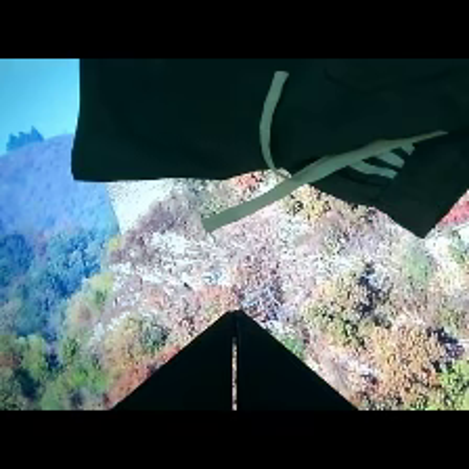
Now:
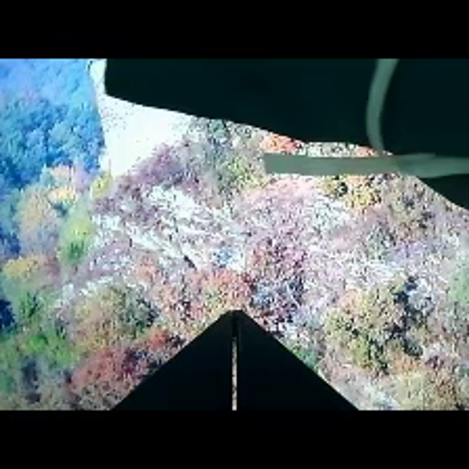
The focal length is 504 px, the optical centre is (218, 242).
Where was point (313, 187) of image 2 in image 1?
[275, 209]
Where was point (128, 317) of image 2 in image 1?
[146, 339]
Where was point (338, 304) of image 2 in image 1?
[312, 296]
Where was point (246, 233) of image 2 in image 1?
[228, 255]
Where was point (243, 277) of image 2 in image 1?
[232, 289]
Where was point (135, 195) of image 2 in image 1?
[139, 243]
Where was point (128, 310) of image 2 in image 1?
[145, 334]
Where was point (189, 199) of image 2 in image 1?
[181, 238]
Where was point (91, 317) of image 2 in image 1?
[117, 345]
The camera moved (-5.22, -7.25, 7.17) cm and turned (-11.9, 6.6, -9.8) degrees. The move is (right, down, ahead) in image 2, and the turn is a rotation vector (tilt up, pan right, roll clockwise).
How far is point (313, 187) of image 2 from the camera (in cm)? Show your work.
Same point in image 1: (275, 209)
Lens distortion: small
Without the rotation = (275, 209) rotated by (11.9, -6.6, 9.8) degrees = (232, 108)
Shift in x = 232 - 313 = -81 px
Pixels from centre = 232 - 218 = 14 px
Depth = (focal length · move right - pixels from centre · move ahead) / shift = (504 · (-5.22) - 14 · 7.17) / (-81) = (-2630.88 - 100.38) / (-81) = -2731.26 / (-81) = 33.7 cm
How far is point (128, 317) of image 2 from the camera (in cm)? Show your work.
Same point in image 1: (146, 339)
Lens distortion: small
Without the rotation = (146, 339) rotated by (11.9, -6.6, 9.8) degrees = (80, 216)
Shift in y = 216 - 317 = -101 px
Pixels from centre = 216 - 242 = -26 px
Depth = (focal length · move down - pixels from centre · move ahead) / shift = (504 · (-7.25) - (-26) · 7.17) / (-101) = (-3654 - (-186.42)) / (-101) = -3467.58 / (-101) = 34.3 cm
